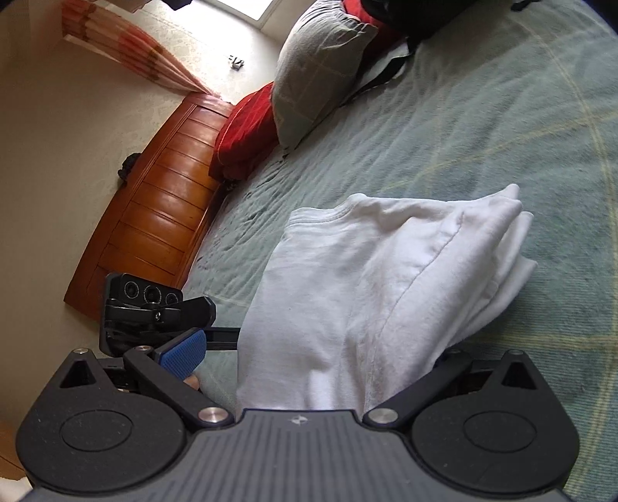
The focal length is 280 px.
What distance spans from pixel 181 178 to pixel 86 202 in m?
0.562

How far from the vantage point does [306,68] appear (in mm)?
590

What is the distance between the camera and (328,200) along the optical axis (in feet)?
1.319

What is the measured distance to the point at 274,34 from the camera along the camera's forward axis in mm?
2001

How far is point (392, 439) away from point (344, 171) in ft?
1.299

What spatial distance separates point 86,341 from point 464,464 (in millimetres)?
1581

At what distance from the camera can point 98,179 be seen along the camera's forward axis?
1251 mm

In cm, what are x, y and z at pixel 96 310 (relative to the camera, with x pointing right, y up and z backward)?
(-96.8, -21.6, -111.4)

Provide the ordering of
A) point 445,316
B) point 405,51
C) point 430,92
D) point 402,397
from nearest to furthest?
1. point 402,397
2. point 445,316
3. point 430,92
4. point 405,51

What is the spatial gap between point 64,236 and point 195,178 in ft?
2.637

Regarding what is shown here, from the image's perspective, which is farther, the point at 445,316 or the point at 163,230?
the point at 163,230

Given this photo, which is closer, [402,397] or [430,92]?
[402,397]

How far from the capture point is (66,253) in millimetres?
1124

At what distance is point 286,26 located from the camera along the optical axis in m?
1.882

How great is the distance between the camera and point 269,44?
6.642 feet

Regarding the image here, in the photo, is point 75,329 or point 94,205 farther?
point 94,205

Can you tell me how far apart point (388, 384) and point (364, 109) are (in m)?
0.500

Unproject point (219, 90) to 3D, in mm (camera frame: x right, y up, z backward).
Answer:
(-568, 1260, -1736)

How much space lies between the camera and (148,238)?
129.1 centimetres

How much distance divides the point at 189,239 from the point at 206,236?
0.302 ft

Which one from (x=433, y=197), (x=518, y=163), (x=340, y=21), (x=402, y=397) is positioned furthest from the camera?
(x=340, y=21)

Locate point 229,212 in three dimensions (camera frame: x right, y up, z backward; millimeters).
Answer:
(-288, 218, -1150)

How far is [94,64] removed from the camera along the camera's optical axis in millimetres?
1216
